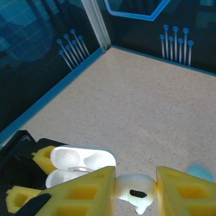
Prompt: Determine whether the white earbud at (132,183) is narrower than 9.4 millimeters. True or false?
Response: false

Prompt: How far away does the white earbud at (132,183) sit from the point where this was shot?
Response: 86 millimeters

